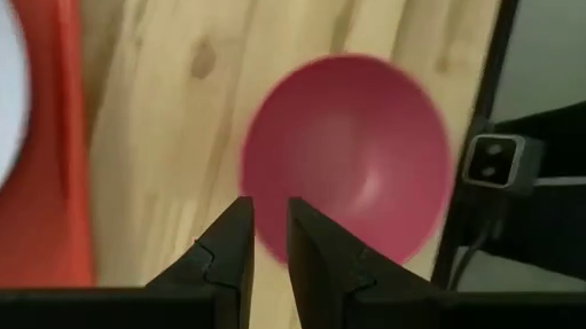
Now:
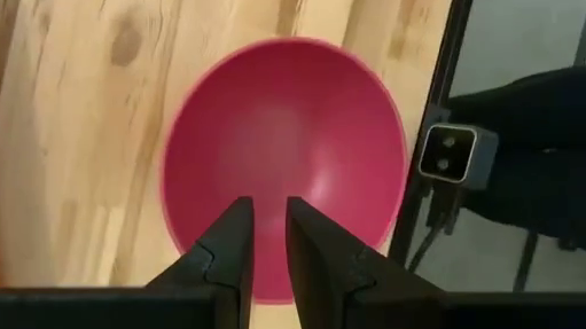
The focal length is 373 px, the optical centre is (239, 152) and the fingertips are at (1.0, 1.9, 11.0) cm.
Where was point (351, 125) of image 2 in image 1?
[400, 133]
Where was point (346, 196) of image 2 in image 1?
[394, 199]
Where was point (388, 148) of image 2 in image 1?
[434, 157]
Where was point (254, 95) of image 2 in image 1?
[313, 104]
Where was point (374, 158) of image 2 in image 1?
[421, 163]
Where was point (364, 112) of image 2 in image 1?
[412, 123]
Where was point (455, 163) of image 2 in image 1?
[499, 171]
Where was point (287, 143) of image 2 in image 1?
[341, 150]
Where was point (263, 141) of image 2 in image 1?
[320, 146]
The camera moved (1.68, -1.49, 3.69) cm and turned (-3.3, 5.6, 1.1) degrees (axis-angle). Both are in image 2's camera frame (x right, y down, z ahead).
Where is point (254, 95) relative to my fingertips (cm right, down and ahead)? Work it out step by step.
In image 1: (313, 104)
Lens distortion: small
With the camera's turn undone = (313, 104) rotated by (3.3, -5.6, -1.1) degrees = (275, 82)
Disparity in x = 275 − 254 = 21 px
Pixels from centre = 275 − 239 = 36 px
Depth = (focal length × move right − pixels from centre × move ahead) ÷ disparity = (373 × 1.68 − 36 × 3.69) ÷ 21 = (626.64 − 132.84) ÷ 21 = 493.8 ÷ 21 = 23.5 cm
Right of the camera = (x − centre x) × depth ÷ focal length = (254 − 239) × 23.5 ÷ 373 = 0.9 cm
Down from the camera = (y − centre y) × depth ÷ focal length = (95 − 152) × 23.5 ÷ 373 = -3.6 cm
From the fingertips = (right, down, depth) − fingertips = (0.9, -3.6, 23.5) − (1.0, 1.9, 11.0) = (-0.1, -5.5, 12.5) cm
Would the fingertips close on that exact spot? no
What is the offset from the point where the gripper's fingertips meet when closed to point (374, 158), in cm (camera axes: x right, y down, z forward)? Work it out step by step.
In image 1: (421, 163)
Lens distortion: small
With the camera's turn undone = (421, 163) rotated by (3.3, -5.6, -1.1) degrees = (378, 138)
Disparity in y = 138 − 158 = -20 px
Pixels from centre = 138 − 152 = -14 px
Depth = (focal length × move down − pixels from centre × move ahead) ÷ disparity = (373 × (-1.49) − (-14) × 3.69) ÷ (-20) = (-555.77 − (-51.66)) ÷ (-20) = -504.11 ÷ (-20) = 25.2 cm
Right of the camera = (x − centre x) × depth ÷ focal length = (374 − 239) × 25.2 ÷ 373 = 9.1 cm
Down from the camera = (y − centre y) × depth ÷ focal length = (158 − 152) × 25.2 ÷ 373 = 0.4 cm
From the fingertips = (right, down, depth) − fingertips = (9.1, 0.4, 25.2) − (1.0, 1.9, 11.0) = (8.1, -1.5, 14.2) cm
Would the fingertips close on that exact spot? no
